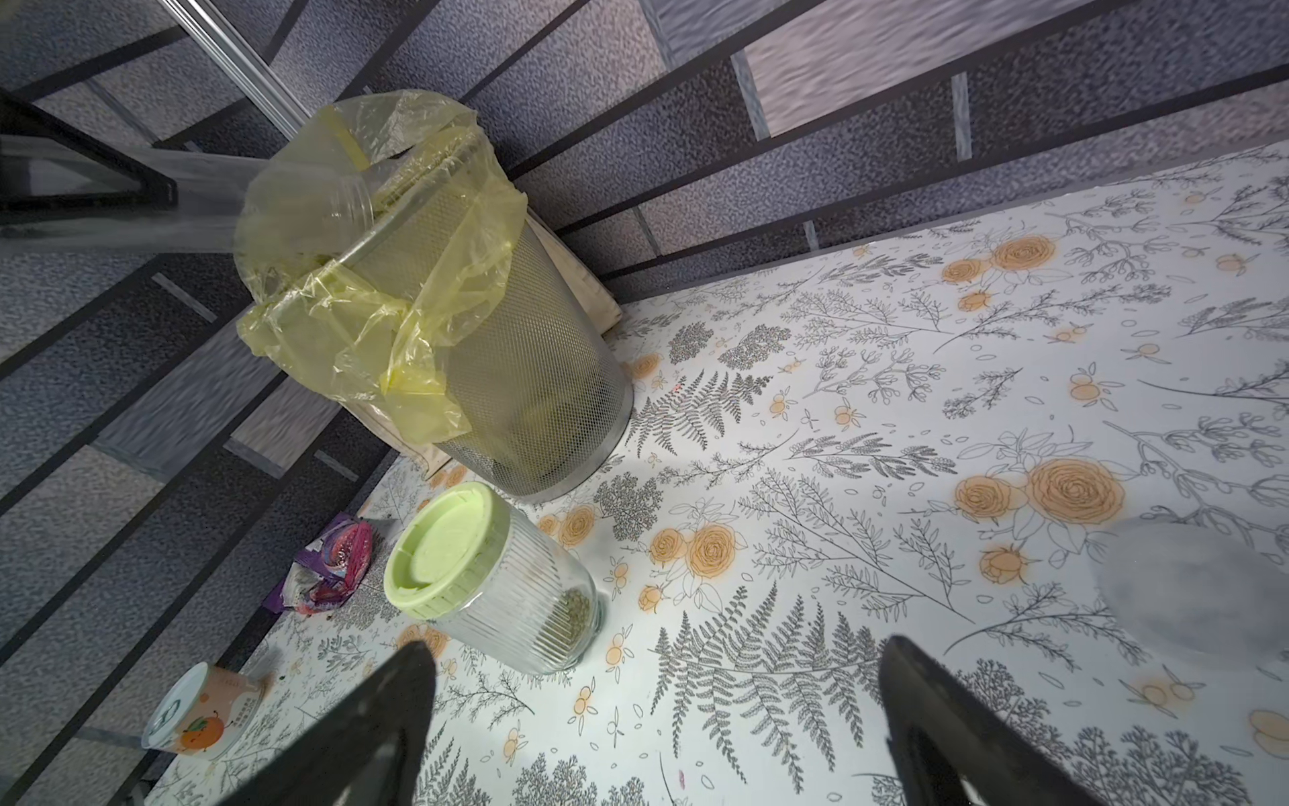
<question>If the two vertical halves of the frame changed places, would the lime-green lid be found to the left of the centre line?</question>
<answer>No</answer>
<question>For the longest reach from an image edge to the lime-green lid, should the arm enter from the right or left edge?</question>
<answer>Right</answer>
